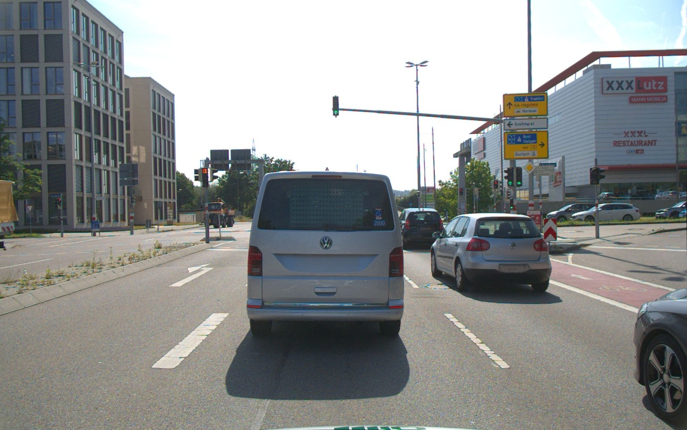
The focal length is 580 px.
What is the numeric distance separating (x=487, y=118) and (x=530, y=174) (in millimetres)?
3780

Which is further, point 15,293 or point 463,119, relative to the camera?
point 463,119

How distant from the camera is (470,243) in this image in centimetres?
1083

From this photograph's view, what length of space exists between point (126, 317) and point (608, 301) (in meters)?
7.85

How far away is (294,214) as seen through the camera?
6.20m

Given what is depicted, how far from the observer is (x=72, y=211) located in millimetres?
65781

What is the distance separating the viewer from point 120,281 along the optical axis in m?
12.4

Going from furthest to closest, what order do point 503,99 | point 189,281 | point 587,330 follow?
point 503,99, point 189,281, point 587,330

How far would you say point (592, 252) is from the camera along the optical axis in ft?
65.0

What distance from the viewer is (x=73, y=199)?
65806 mm

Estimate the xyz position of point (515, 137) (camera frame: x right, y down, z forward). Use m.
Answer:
(7.49, -3.15, 25.95)

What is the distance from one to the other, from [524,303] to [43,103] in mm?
68894

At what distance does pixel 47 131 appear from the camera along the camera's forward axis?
65.7 m

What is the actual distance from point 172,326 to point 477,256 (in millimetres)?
5494

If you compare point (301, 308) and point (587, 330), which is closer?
point (301, 308)

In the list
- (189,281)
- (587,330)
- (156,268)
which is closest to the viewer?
(587,330)

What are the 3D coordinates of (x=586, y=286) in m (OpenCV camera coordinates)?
(4.85, 1.46, 11.80)

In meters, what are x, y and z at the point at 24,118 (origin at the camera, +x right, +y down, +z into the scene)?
(-36.88, -10.03, 65.62)

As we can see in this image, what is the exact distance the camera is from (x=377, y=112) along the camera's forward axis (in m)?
26.0

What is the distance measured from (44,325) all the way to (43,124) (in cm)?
6651

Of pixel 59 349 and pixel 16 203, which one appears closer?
pixel 59 349

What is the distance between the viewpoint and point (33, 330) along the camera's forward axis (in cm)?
737

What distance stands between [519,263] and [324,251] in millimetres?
5102
